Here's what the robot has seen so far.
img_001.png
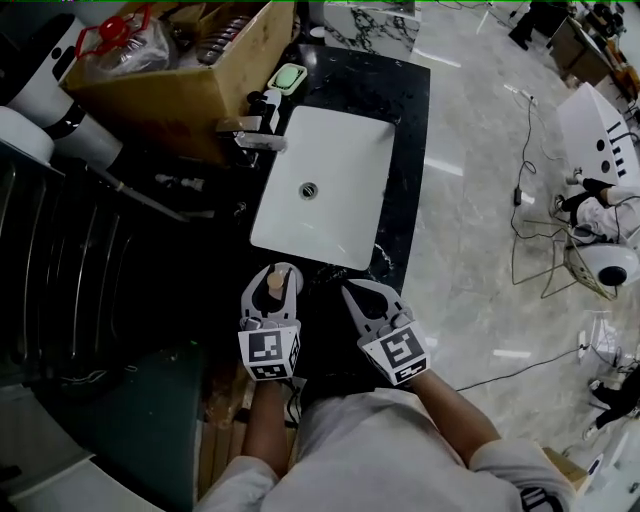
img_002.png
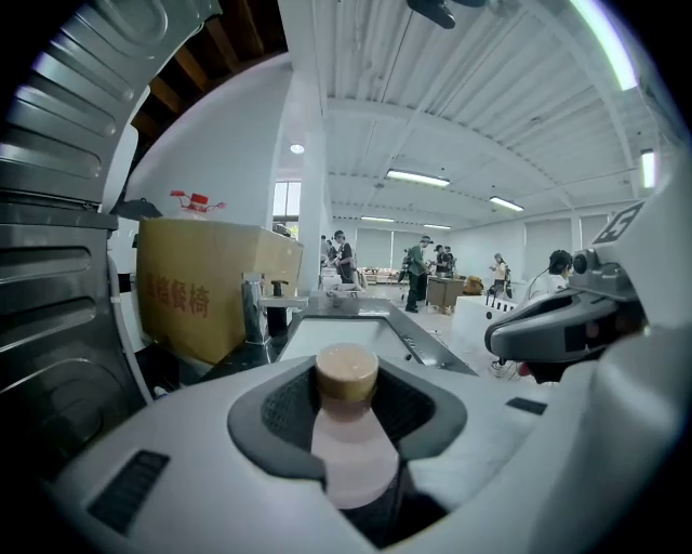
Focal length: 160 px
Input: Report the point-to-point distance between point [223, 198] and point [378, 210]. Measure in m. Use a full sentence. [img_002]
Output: The segment joining point [223, 198] and point [378, 210] has a length of 4.32 m.
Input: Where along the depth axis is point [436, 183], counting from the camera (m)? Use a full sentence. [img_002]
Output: Point [436, 183] lies at roughly 2.61 m from the camera.
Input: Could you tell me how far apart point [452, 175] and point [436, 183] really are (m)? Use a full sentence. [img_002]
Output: The distance of point [452, 175] from point [436, 183] is about 0.62 m.
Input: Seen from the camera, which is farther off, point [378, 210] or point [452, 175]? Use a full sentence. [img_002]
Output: Looking at point [378, 210] and point [452, 175], the one further back is point [378, 210].
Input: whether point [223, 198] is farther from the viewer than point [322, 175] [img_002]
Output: No
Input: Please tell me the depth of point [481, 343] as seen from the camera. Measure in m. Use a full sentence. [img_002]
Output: Point [481, 343] sits 1.80 m from the camera.
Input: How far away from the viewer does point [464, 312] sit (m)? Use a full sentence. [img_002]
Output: From where the picture was taken, point [464, 312] is about 2.23 m away.
